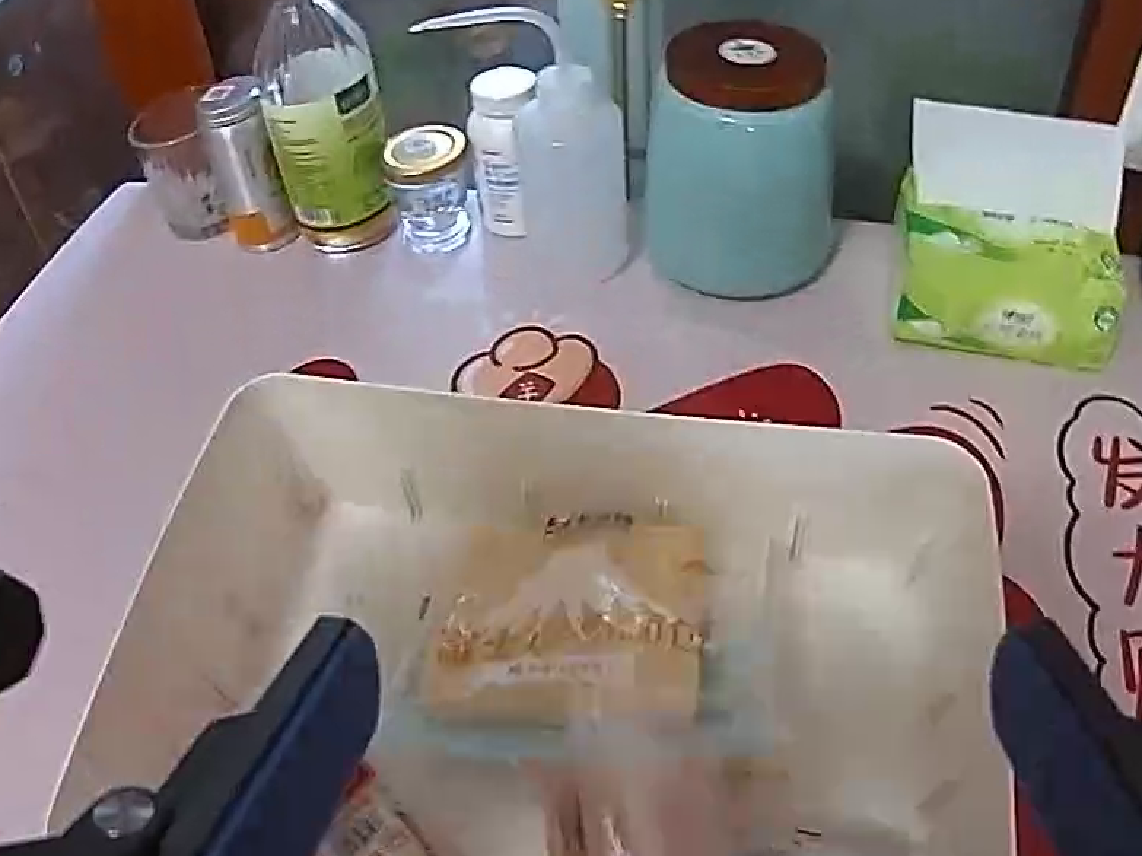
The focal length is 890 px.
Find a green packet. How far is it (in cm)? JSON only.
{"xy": [985, 285], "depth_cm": 44.8}
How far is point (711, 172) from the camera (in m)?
0.46
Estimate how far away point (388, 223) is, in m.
0.55
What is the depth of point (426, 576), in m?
0.39
